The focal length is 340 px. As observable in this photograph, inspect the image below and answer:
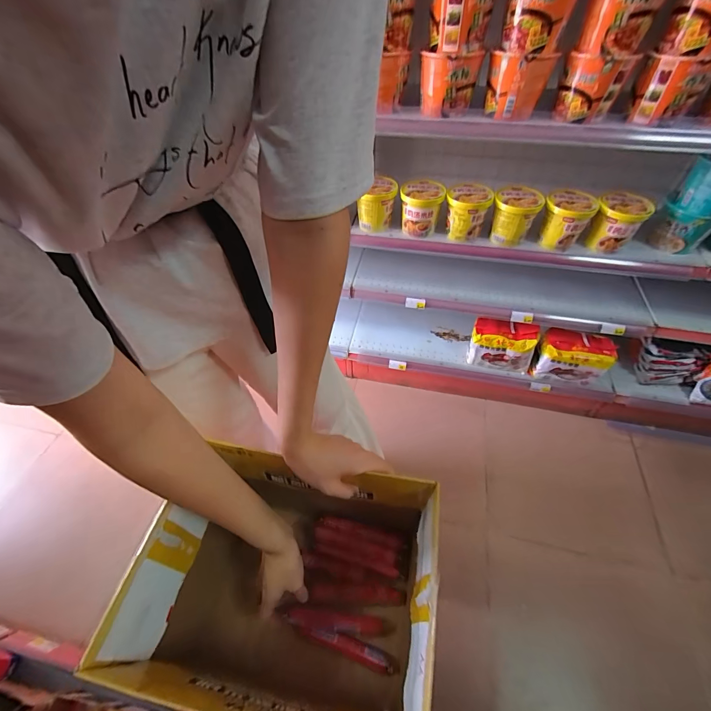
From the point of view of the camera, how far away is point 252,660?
503 mm

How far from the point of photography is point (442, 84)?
26.25 inches

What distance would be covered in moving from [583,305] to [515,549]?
744 millimetres

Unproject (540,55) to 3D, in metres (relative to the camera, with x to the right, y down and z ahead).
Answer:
(0.336, -0.546, 0.625)

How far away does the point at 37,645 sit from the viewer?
29.83 inches

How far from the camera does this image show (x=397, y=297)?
1.09 metres

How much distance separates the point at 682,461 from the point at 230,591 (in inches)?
52.72

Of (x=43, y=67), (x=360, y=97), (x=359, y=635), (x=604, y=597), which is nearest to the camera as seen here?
(x=43, y=67)

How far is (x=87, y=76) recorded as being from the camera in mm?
158

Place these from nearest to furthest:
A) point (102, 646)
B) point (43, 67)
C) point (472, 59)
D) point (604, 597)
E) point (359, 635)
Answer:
1. point (43, 67)
2. point (102, 646)
3. point (359, 635)
4. point (472, 59)
5. point (604, 597)

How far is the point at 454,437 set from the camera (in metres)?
1.19

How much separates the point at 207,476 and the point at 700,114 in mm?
1042

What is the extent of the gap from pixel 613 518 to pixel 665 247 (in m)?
0.81

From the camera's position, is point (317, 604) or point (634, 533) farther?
point (634, 533)

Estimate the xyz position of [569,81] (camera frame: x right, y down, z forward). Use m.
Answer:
(0.400, -0.511, 0.640)

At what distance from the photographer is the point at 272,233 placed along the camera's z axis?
0.968 feet

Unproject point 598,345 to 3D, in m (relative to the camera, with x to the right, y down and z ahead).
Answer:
(0.734, -0.030, 1.039)

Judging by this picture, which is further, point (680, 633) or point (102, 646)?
point (680, 633)

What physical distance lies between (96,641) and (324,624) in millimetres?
292

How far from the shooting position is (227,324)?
0.48 meters

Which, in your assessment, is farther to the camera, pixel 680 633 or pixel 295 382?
pixel 680 633

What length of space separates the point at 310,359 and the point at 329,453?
0.400ft

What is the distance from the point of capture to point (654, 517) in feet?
3.36
